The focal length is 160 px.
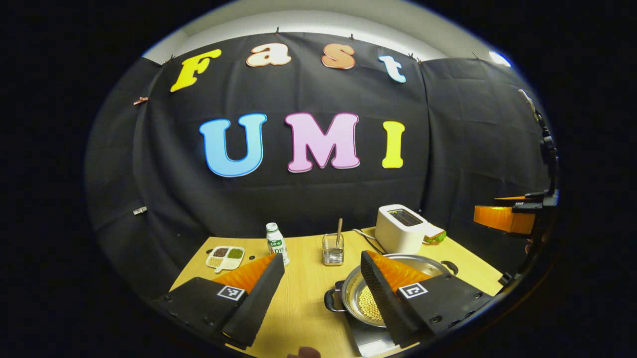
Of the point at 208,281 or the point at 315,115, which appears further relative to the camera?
the point at 315,115

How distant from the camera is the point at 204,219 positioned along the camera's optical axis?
662 millimetres

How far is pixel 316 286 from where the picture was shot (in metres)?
0.40

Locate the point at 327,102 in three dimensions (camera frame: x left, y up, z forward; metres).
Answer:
(-0.046, 0.438, 0.678)

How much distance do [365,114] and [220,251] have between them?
1002 mm

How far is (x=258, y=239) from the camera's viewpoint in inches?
27.18

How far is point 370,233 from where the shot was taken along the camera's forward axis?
69.9 cm

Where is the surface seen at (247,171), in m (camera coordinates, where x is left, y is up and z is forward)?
(0.319, 0.060, 0.675)

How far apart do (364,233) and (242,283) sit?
2.260 ft

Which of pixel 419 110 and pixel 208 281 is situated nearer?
pixel 208 281

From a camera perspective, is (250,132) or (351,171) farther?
(351,171)

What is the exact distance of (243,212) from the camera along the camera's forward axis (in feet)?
2.34

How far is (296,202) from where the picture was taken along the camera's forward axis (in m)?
0.76

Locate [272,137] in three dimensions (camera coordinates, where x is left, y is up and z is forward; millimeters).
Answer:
(200, 228, 669)

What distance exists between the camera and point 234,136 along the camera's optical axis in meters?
0.63

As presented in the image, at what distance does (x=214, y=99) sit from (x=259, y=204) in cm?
63.9

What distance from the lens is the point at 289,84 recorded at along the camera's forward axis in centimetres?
62.3

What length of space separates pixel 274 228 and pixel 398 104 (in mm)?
967

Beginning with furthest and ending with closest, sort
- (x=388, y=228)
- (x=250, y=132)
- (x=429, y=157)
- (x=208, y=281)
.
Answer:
1. (x=429, y=157)
2. (x=250, y=132)
3. (x=388, y=228)
4. (x=208, y=281)

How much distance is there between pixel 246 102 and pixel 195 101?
30.1cm

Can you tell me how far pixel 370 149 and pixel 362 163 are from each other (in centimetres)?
9.7

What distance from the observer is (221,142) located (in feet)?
2.02

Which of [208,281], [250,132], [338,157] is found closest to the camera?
[208,281]
